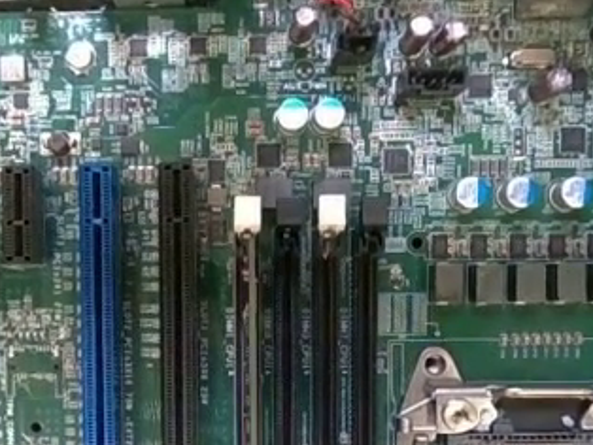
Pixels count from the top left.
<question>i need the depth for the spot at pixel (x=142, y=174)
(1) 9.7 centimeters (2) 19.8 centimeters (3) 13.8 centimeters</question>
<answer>2</answer>
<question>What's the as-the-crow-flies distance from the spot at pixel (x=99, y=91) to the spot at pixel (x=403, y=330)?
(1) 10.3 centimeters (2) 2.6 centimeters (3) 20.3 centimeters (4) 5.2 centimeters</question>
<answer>1</answer>
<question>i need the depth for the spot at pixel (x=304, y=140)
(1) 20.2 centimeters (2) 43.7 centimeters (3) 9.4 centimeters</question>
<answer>1</answer>
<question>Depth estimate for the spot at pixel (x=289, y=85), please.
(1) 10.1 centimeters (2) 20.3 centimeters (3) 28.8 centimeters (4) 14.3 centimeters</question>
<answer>2</answer>
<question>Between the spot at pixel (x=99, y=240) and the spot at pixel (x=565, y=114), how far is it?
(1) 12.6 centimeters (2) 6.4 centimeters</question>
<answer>1</answer>
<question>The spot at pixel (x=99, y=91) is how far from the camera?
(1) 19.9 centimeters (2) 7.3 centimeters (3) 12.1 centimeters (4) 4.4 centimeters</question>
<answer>1</answer>
